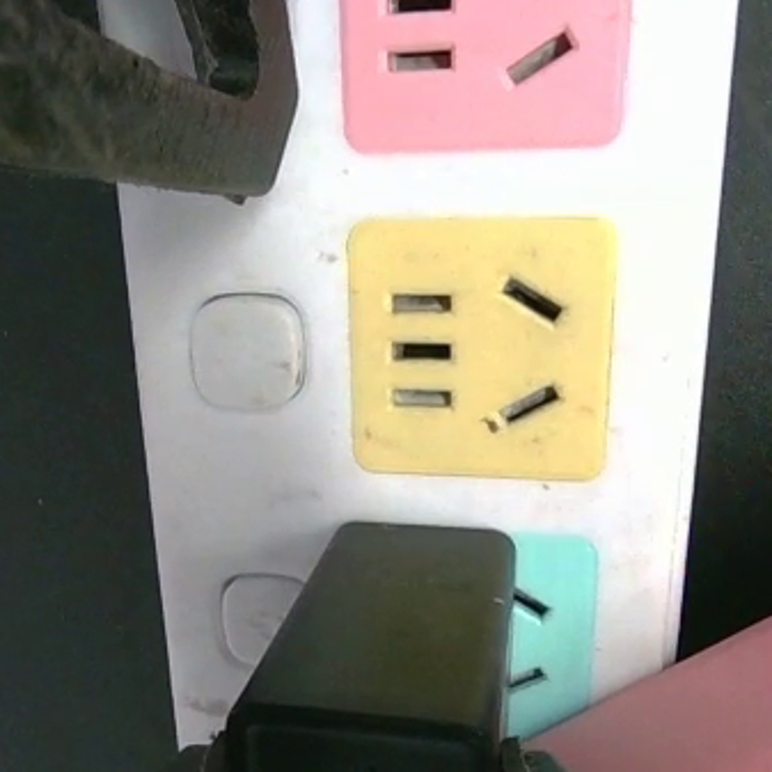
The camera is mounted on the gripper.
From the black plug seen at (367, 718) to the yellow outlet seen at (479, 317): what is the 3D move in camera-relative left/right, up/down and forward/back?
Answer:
1.4 cm to the right, 4.3 cm up, 2.8 cm forward
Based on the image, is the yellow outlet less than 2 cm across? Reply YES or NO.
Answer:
NO
